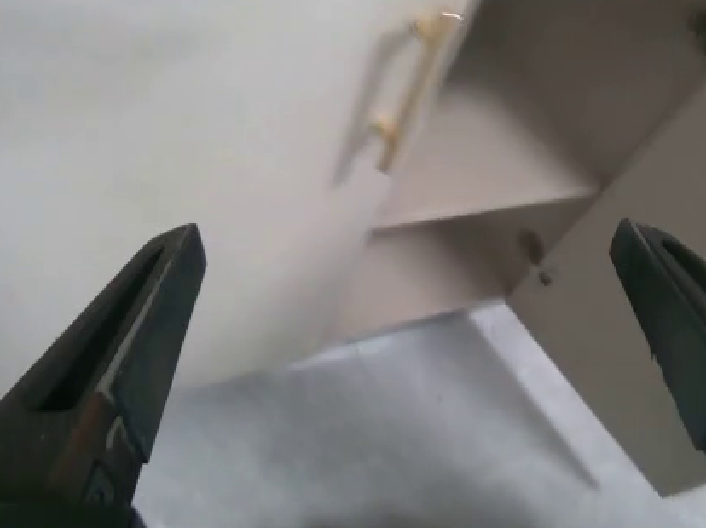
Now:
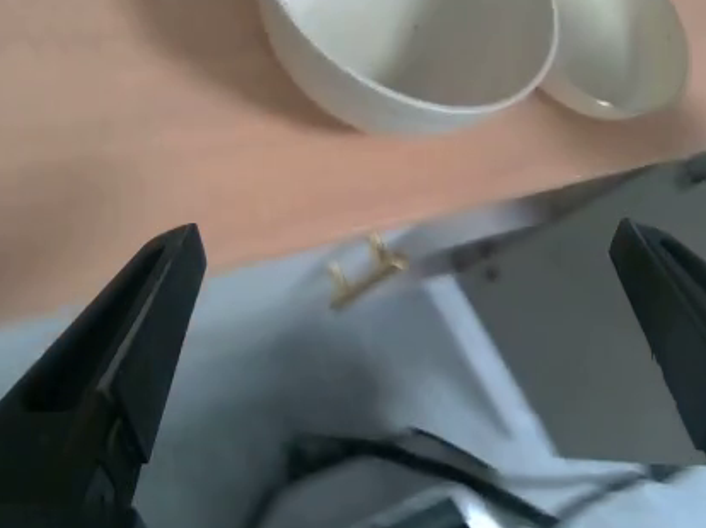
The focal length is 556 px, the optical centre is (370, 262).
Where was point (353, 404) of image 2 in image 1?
[413, 444]
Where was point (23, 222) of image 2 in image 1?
out of view
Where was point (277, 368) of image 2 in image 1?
[326, 401]
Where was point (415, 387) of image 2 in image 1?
[480, 428]
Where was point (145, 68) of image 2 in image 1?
out of view
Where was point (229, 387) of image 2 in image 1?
[275, 419]
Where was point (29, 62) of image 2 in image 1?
out of view
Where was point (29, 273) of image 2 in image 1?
out of view
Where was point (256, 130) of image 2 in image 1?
out of view
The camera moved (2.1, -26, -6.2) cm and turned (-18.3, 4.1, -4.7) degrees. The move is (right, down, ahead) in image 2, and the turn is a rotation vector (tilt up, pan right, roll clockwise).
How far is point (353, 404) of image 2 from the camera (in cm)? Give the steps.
Same point in image 1: (413, 444)
Lens distortion: small
Without the rotation = (413, 444) rotated by (18.3, -4.1, 4.7) degrees = (365, 261)
Disparity in y = 261 - 404 = -143 px
Pixels from centre = 261 - 262 = -1 px
Depth = (focal length * move down - pixels from centre * move ahead) / disparity = (556 * (-26) - (-1) * (-6.2)) / (-143) = (-14456 - 6.2) / (-143) = -14462.2 / (-143) = 101.1 cm
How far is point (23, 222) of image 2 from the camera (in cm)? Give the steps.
Same point in image 1: out of view, so can't triangulate
Estimated depth ~ 18.9 cm
